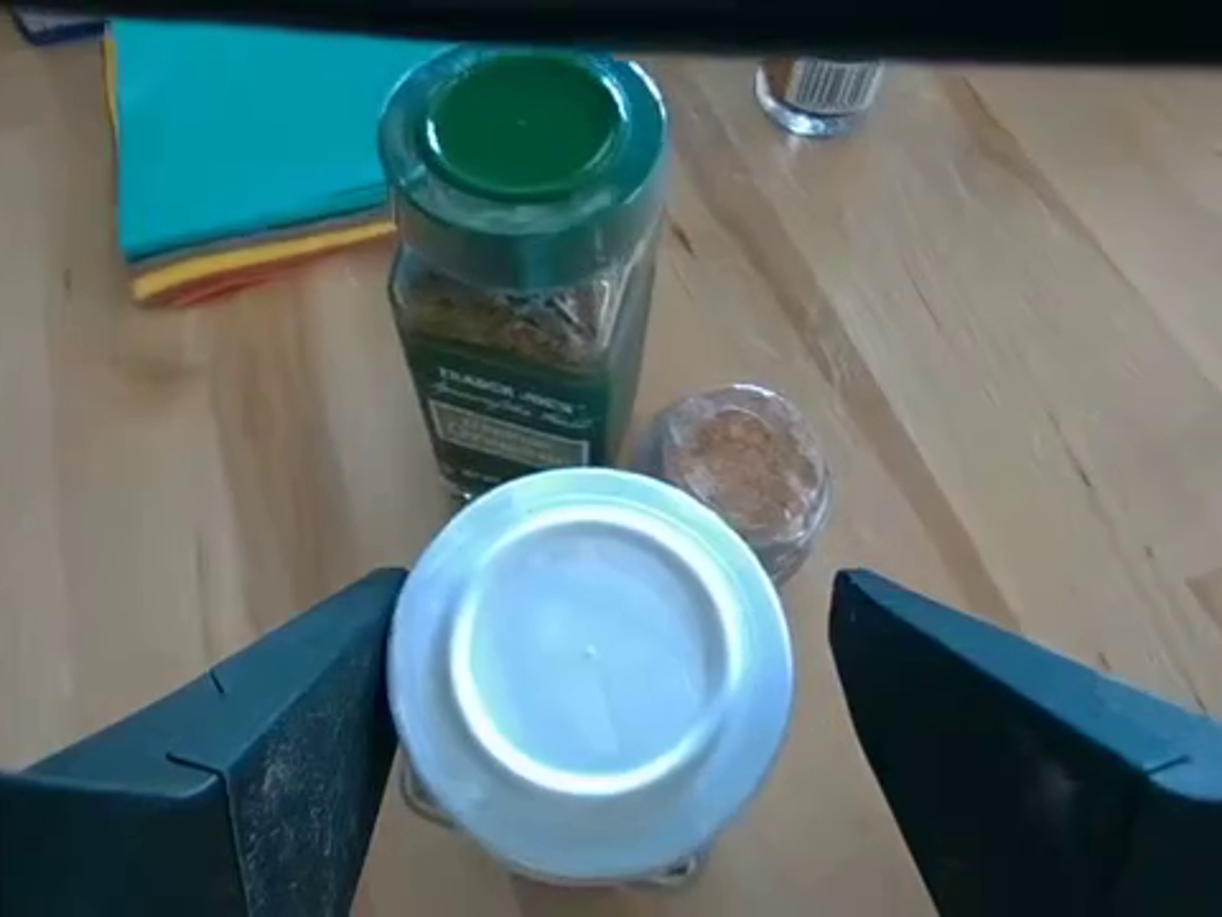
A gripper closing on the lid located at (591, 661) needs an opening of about 4 centimetres.
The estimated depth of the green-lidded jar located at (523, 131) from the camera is 13 centimetres.
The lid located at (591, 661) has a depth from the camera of 9 centimetres.
